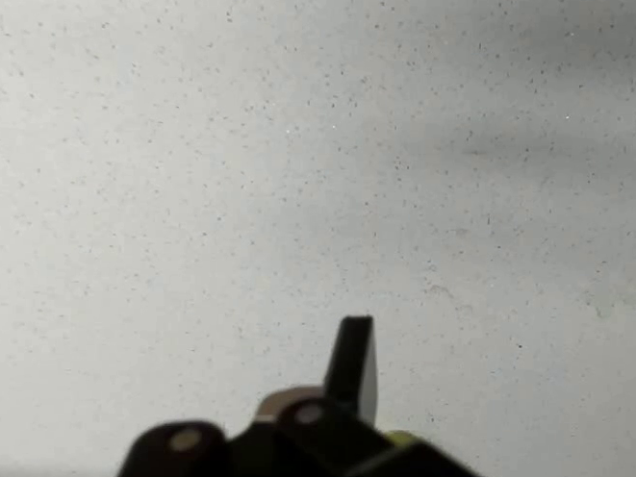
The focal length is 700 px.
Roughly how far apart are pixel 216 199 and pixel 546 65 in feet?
0.90

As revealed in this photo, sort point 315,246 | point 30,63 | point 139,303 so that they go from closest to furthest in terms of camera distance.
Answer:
point 30,63 → point 315,246 → point 139,303

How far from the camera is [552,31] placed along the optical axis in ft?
1.55

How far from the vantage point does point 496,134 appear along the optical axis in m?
0.52

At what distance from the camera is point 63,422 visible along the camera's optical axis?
2.407 feet

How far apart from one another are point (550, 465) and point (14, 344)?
0.53m

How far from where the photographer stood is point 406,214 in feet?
1.85

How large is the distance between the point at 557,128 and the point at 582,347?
0.720ft

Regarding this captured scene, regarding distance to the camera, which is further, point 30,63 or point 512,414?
point 512,414

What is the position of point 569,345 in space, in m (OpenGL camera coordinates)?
(0.229, -0.098, -0.613)

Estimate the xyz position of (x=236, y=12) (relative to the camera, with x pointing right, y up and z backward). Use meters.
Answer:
(-0.054, 0.154, -0.500)

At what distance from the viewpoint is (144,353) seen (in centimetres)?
67.3

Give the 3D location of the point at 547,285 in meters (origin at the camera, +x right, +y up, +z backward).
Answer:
(0.198, -0.040, -0.583)

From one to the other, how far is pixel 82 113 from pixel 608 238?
0.42 metres

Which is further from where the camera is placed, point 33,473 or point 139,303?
point 33,473

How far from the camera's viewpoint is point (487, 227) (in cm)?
56.1

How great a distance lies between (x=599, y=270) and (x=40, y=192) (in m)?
0.46

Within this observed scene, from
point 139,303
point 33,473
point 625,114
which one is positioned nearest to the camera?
point 625,114

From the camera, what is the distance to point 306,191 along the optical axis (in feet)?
1.85

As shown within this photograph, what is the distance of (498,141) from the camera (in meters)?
0.52

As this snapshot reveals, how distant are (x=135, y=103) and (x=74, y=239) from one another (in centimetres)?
13.8

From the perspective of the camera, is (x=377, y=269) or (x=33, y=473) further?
(x=33, y=473)

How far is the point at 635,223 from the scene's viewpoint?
1.776ft
